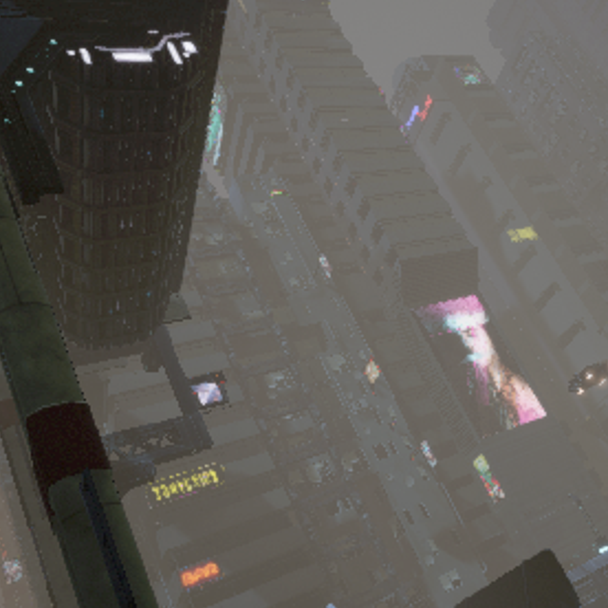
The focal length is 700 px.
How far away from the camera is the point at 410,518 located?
55155mm

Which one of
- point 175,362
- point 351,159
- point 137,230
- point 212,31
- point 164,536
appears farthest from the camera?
point 351,159

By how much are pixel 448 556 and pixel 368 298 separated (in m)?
26.7

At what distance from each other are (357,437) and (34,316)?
49.2 m

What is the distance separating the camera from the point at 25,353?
36.3ft

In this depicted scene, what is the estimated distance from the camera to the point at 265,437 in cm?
5525

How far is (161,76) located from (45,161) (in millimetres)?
4886

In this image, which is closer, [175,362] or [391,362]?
[175,362]

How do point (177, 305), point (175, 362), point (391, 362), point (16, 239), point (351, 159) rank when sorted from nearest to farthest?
1. point (16, 239)
2. point (177, 305)
3. point (175, 362)
4. point (391, 362)
5. point (351, 159)

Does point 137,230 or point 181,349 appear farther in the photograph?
point 181,349

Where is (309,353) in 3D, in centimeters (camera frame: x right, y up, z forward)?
(85, -475, 6448)

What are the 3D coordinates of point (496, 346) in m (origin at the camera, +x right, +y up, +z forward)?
(19.51, -4.44, 68.60)

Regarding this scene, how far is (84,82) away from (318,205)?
2306 inches

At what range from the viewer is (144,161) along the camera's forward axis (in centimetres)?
1998

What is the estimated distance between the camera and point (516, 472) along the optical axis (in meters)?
58.1

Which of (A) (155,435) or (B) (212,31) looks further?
(A) (155,435)

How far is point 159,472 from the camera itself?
50.3m

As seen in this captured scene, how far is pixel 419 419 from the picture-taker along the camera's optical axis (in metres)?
63.3

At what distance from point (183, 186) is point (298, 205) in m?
54.8

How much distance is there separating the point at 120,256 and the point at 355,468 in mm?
38432

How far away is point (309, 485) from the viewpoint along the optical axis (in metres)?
55.1

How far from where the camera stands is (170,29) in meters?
18.6

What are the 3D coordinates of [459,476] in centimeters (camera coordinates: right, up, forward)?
(1387, -1550, 6007)
